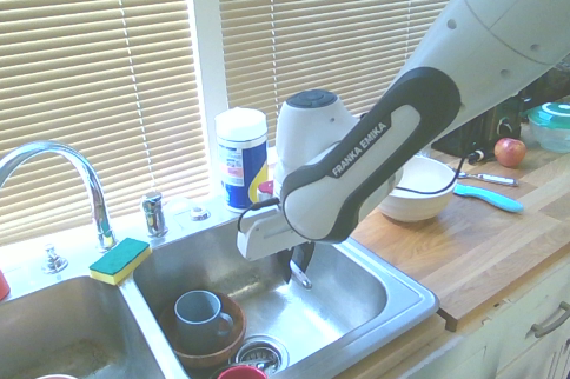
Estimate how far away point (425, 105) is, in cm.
42.6
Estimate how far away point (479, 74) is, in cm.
41.6
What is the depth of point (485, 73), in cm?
41.4
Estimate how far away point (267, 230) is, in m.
0.699
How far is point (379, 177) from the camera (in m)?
0.474
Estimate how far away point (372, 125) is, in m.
0.461
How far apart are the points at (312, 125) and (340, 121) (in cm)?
3.7
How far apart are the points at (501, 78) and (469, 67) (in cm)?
2.9
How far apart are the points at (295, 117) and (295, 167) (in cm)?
7.3
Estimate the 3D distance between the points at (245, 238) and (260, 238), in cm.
2.3
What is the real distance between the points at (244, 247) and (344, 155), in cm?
28.0
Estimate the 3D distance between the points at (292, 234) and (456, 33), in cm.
41.0
